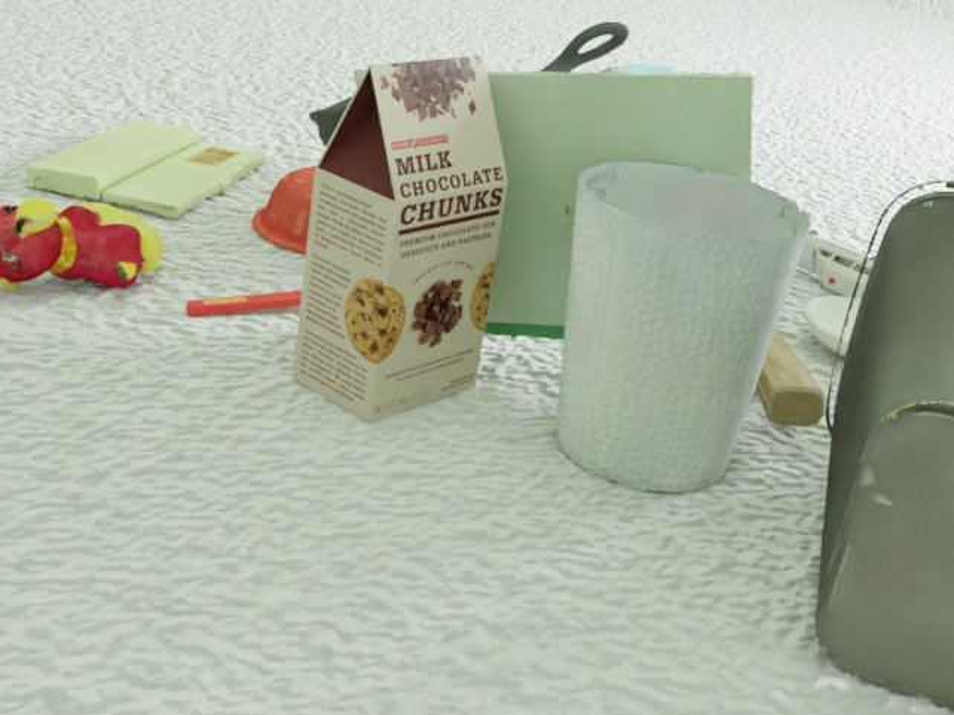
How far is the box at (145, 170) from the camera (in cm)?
116.1
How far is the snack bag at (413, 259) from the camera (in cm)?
82.0
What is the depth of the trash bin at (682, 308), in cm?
79.5
